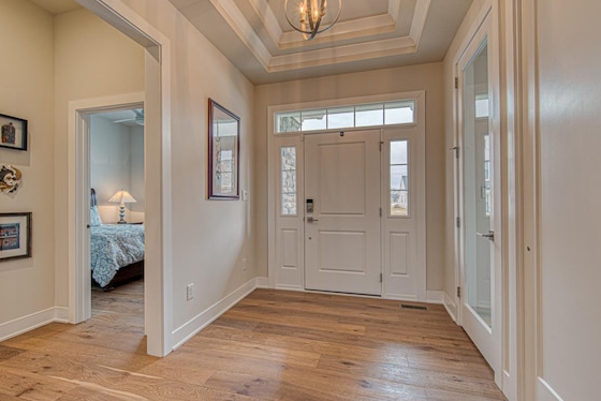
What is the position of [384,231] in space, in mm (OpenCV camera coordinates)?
(964, 351, 3231)

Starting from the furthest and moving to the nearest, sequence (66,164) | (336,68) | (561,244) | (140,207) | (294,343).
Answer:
(140,207), (336,68), (66,164), (294,343), (561,244)

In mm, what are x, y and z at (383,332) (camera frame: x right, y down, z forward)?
(703, 1127, 2387)

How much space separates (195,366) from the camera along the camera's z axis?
1.88 meters

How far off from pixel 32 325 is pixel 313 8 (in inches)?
137

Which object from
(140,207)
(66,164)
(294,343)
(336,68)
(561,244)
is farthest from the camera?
(140,207)

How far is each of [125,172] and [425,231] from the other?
6.40 m

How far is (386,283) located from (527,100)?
2303 mm

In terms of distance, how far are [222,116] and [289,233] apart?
5.26ft

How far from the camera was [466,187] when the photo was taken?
2.40 m

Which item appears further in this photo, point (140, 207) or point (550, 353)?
point (140, 207)

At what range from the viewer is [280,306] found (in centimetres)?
299

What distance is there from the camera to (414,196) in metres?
3.12

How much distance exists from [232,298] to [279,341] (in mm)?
966

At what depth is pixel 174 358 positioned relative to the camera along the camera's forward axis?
1968mm

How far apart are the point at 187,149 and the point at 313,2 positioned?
1.43 metres

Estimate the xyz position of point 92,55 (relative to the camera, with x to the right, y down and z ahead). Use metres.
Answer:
(-1.95, -1.36, 2.57)

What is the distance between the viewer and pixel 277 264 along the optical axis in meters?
3.57

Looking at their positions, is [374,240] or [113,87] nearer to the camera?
[113,87]

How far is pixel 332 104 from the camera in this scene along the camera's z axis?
3346 millimetres

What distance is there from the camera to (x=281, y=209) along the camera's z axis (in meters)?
3.58

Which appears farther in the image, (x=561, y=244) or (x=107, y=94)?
(x=107, y=94)

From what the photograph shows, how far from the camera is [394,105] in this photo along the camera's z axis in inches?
127
